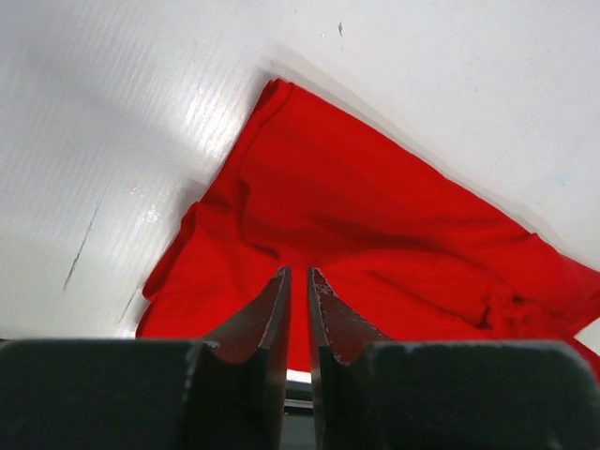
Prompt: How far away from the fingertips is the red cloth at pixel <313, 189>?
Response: 0.13 meters.

